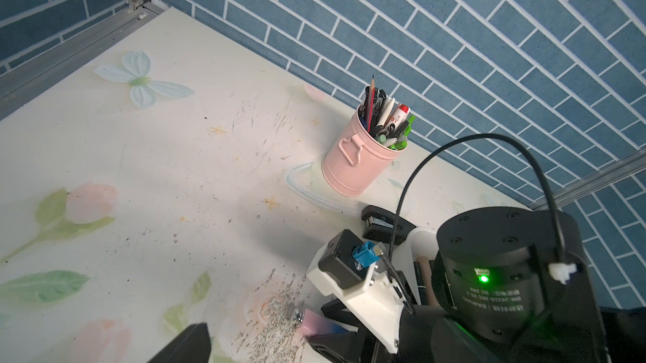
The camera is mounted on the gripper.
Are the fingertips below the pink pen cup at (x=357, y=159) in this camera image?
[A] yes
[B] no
A
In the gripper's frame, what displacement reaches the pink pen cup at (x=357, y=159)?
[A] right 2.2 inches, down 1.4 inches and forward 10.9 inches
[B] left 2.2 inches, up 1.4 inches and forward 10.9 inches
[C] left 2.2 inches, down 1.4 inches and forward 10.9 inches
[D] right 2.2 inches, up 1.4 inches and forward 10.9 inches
A
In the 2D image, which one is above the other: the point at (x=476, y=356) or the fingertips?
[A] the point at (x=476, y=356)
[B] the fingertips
B
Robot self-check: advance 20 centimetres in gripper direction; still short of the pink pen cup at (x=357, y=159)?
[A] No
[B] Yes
B
